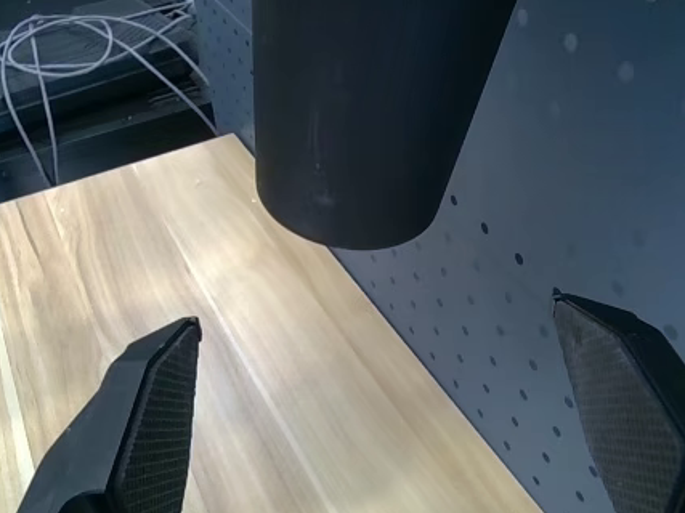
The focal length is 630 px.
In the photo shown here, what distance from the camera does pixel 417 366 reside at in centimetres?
39.7

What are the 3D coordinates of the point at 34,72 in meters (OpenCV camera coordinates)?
(-0.369, -0.220, 0.765)

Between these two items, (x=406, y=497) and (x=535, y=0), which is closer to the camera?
(x=535, y=0)

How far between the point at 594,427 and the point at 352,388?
281mm

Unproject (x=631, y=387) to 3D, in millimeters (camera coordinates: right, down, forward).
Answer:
(44, 20, 95)

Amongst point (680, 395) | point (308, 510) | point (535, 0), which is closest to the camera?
point (680, 395)

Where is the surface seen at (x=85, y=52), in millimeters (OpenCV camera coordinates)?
(-322, -256, 803)

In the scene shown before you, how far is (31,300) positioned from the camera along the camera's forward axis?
0.420 meters

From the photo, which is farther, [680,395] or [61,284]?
[61,284]

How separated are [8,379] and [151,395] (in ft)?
1.096

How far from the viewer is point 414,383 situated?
0.388 meters

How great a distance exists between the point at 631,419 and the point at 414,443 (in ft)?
0.911

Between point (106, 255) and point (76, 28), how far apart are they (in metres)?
0.507

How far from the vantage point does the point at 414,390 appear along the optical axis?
0.384 metres

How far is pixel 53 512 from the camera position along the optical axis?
0.245ft

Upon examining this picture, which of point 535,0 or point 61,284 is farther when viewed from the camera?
point 61,284

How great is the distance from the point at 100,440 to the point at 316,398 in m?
0.297

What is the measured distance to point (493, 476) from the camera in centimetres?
34.7

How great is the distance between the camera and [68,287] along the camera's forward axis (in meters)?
0.428

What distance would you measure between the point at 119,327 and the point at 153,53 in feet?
1.751

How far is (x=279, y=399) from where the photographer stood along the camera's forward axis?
14.72 inches

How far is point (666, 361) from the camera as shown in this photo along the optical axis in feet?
0.310

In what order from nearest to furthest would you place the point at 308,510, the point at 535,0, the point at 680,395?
the point at 680,395 < the point at 535,0 < the point at 308,510
